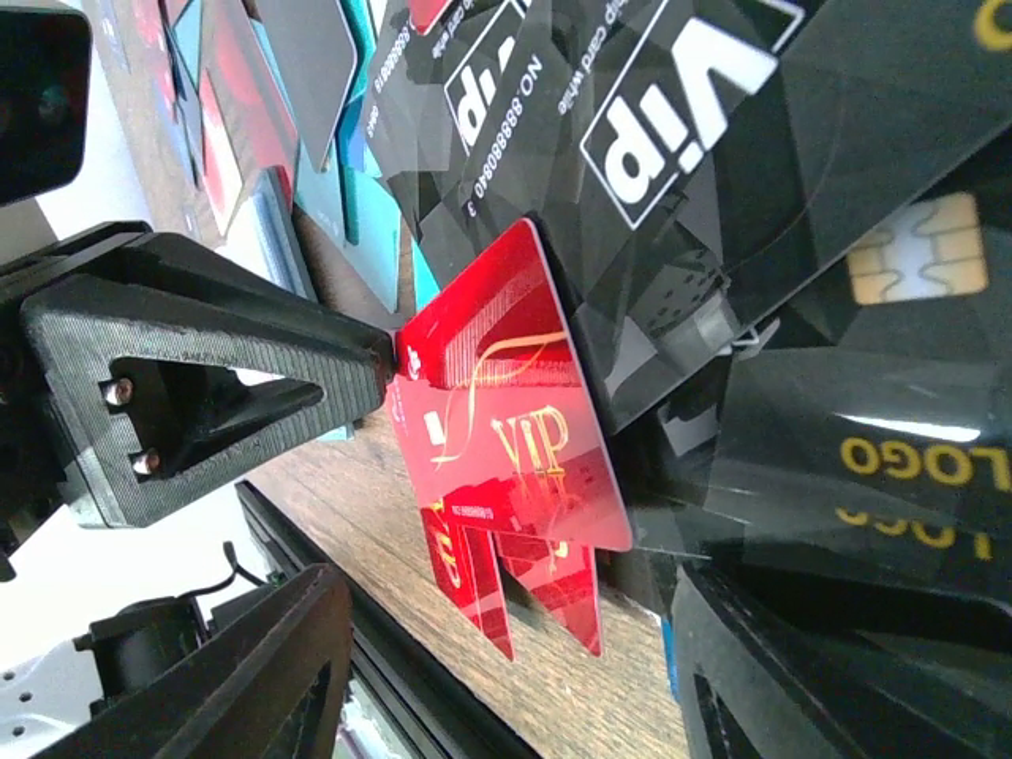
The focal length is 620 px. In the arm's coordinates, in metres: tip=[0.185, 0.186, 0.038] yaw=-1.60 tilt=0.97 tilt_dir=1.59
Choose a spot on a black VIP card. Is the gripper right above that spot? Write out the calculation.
Black VIP card: at (701, 151)
Going straight down, the gripper lands at: (606, 553)
Error right in the image ~ 0.009 m
Error up in the image ~ 0.065 m
Image right, in the arm's axes = (cos(yaw), sin(yaw)) = (cos(-1.60), sin(-1.60)) = (-0.029, -1.000)
Image up, in the arm's axes = (-sin(yaw), cos(yaw)) = (1.000, -0.029)
Move = error right * image right + error up * image up = 0.009 * (-0.029, -1.000) + 0.065 * (1.000, -0.029) = (0.065, -0.011) m
Target = tip + move = (0.185, 0.186) + (0.065, -0.011) = (0.250, 0.175) m
Length of the move = sqrt(0.065**2 + (-0.011)**2) = 0.066 m
Lined up (within 0.02 m)? 0.066 >= 0.02, so no
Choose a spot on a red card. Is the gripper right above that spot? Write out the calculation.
Red card: at (497, 427)
Going straight down, the gripper lands at: (606, 553)
Error right in the image ~ -0.034 m
Error up in the image ~ 0.007 m
Image right, in the arm's axes = (cos(yaw), sin(yaw)) = (cos(-1.60), sin(-1.60)) = (-0.029, -1.000)
Image up, in the arm's axes = (-sin(yaw), cos(yaw)) = (1.000, -0.029)
Move = error right * image right + error up * image up = -0.034 * (-0.029, -1.000) + 0.007 * (1.000, -0.029) = (0.008, 0.034) m
Target = tip + move = (0.185, 0.186) + (0.008, 0.034) = (0.193, 0.220) m
Length of the move = sqrt(0.008**2 + 0.034**2) = 0.035 m
Lined up (within 0.02 m)? 0.035 >= 0.02, so no
